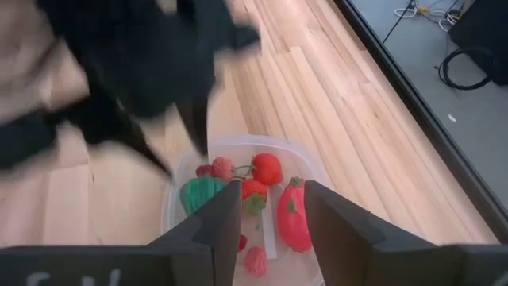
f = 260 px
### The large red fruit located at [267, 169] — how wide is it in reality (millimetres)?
33 mm

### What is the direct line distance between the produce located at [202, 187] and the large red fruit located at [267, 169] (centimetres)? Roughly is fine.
8 cm

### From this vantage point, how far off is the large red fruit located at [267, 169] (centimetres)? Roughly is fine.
30 cm

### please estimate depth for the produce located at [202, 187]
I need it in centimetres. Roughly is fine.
27 cm

